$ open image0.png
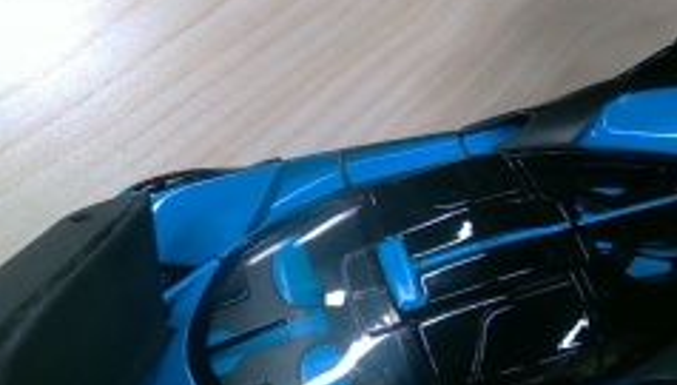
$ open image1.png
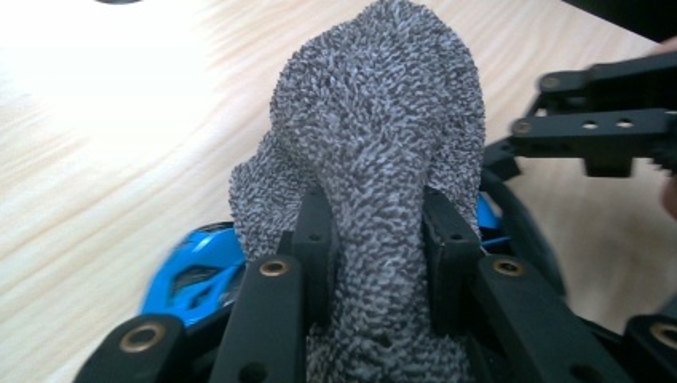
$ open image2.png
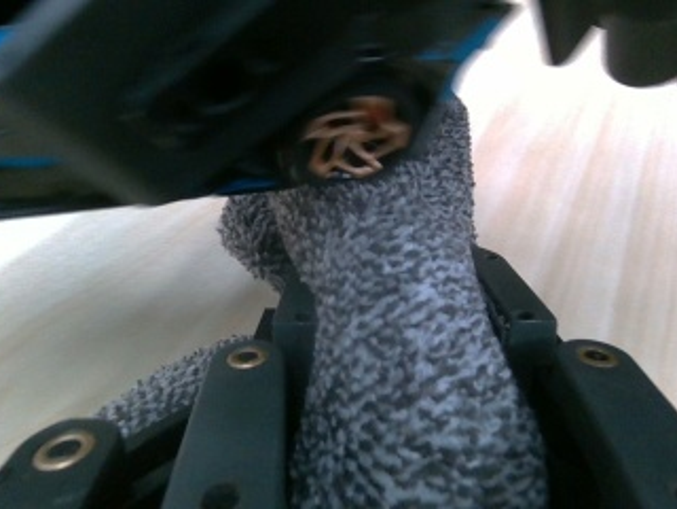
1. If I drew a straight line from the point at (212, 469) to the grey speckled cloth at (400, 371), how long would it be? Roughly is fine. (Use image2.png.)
1 inch
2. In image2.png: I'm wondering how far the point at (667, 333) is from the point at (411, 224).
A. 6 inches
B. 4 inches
A
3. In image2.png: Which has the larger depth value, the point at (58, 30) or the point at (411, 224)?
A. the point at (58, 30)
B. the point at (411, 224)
B
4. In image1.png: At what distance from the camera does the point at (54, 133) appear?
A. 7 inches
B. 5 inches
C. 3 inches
A
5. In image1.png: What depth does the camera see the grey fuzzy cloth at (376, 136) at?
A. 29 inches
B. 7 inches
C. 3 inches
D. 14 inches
C
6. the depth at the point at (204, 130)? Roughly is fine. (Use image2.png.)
2 inches
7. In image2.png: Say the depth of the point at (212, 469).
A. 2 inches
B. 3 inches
A
